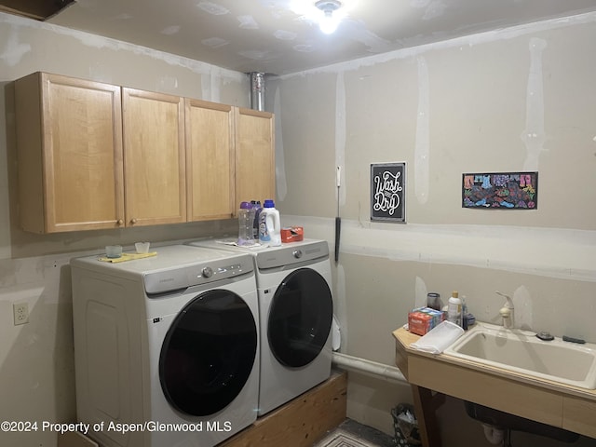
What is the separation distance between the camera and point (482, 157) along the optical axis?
236 cm

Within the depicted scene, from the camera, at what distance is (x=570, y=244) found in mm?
2127

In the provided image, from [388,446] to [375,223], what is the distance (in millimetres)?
1415

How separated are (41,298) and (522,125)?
2647mm

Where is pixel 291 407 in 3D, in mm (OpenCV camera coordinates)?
(-41, 1068, 2473)

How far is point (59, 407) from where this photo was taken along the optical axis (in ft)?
7.39

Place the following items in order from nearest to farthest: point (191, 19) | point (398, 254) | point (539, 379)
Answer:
point (539, 379) → point (191, 19) → point (398, 254)

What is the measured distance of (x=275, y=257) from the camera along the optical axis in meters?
2.40

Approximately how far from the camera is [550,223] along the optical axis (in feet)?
7.14

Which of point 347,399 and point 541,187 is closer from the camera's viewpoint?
point 541,187

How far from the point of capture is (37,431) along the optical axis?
85.8 inches

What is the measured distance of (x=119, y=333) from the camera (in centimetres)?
191

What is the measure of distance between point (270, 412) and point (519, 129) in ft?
6.68

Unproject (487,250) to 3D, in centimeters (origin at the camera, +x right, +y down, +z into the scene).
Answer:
(106, 15, 237)

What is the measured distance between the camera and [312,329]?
2688mm

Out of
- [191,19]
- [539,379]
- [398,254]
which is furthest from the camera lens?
[398,254]

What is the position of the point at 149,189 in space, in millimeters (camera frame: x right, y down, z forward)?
(-796, -182, 2281)

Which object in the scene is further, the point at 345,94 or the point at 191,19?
the point at 345,94

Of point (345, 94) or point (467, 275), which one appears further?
point (345, 94)

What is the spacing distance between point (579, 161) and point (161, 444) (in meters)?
2.35

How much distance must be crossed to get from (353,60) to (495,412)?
87.6 inches

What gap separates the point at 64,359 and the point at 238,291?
1.02 metres

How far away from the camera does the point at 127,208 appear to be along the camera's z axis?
7.17ft
